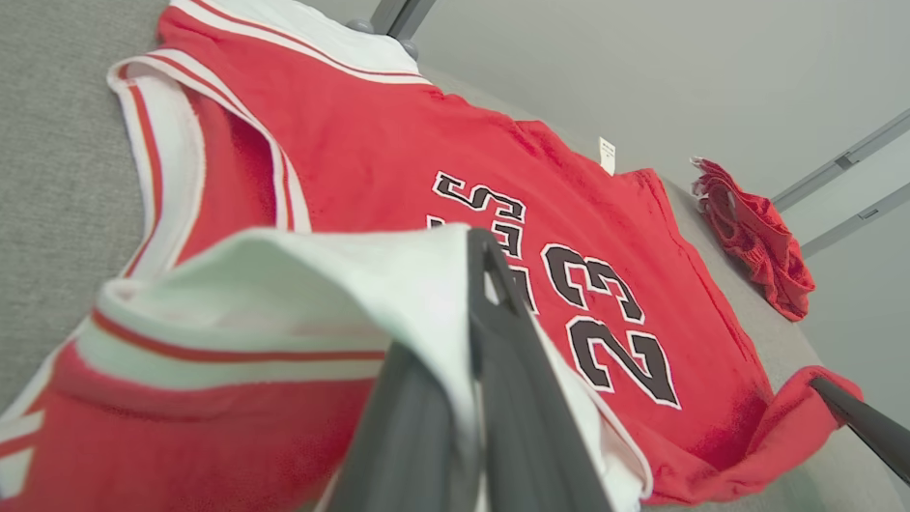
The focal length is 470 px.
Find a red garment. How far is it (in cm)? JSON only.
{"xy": [295, 132], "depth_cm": 22.8}
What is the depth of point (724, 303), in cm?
40.6
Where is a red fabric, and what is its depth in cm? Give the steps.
Position in the image: (741, 214)
Edge pixels: (701, 158), (807, 311)
Apparent size = sqrt((807 - 701)^2 + (311 - 158)^2) = 186 px
True size ≈ 20.8 cm
Depth = focal length * true size / apparent size = 470 * 20.8 / 186 = 52.6 cm
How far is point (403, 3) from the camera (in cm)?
63.6
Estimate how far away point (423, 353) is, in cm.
7.0
